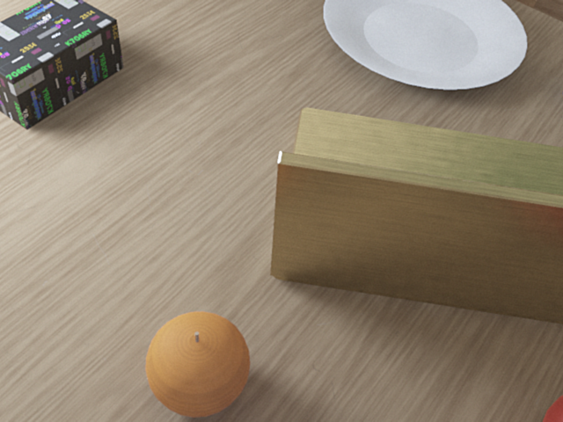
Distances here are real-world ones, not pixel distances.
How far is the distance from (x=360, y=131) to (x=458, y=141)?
101mm

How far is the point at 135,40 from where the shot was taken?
2.389 ft

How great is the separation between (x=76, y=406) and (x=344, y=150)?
1.086 feet

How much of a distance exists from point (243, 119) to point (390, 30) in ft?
0.783

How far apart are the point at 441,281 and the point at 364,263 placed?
0.205 ft

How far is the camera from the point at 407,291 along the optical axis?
51.7 centimetres

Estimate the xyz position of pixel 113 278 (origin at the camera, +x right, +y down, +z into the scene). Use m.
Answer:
(-0.137, 0.055, 0.529)

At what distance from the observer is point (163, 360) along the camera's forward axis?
42.3 centimetres

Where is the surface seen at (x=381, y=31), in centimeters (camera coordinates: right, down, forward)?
(12.0, -21.6, 76.9)

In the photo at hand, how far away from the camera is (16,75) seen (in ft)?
1.913

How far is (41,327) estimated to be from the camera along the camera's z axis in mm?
497

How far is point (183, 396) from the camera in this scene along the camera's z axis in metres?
0.419

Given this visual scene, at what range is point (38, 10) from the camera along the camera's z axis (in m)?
0.646

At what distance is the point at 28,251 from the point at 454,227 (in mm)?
349

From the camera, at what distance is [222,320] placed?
447mm

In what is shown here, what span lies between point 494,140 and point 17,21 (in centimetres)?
48.9

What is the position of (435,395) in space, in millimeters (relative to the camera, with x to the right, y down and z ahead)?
(117, 140, 485)

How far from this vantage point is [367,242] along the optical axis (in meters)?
0.441
